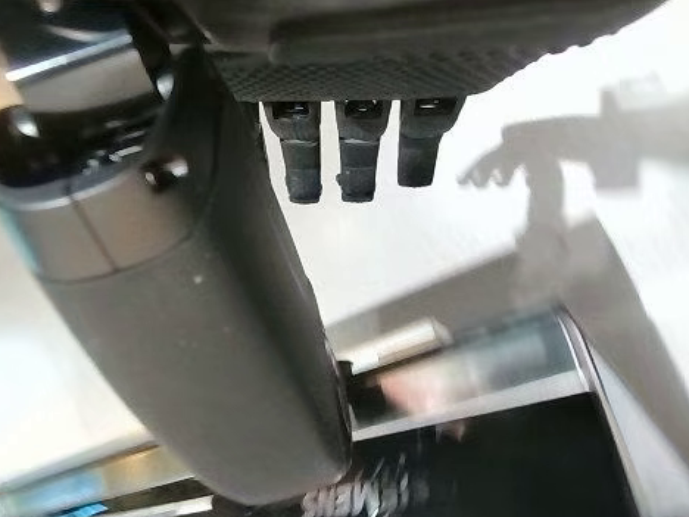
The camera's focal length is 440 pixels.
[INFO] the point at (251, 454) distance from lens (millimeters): 79
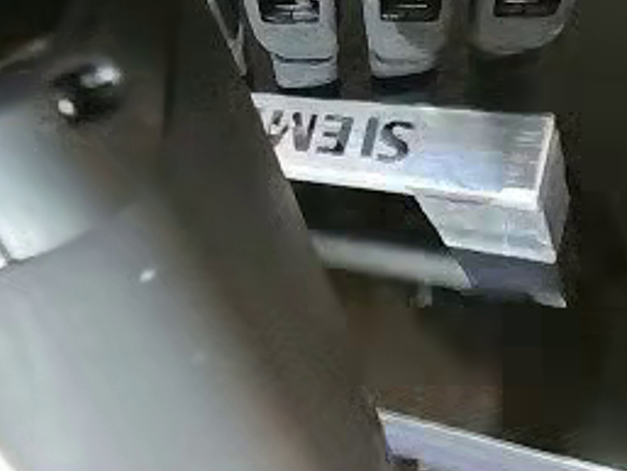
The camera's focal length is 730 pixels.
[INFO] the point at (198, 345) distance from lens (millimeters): 60
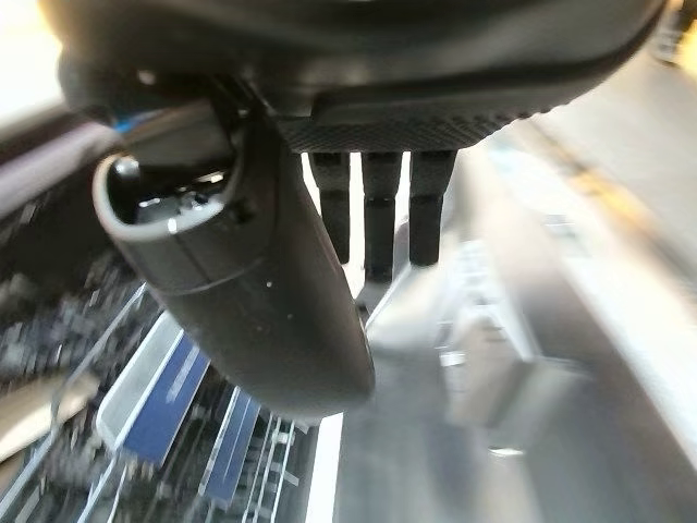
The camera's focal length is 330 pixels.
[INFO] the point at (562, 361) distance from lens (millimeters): 188
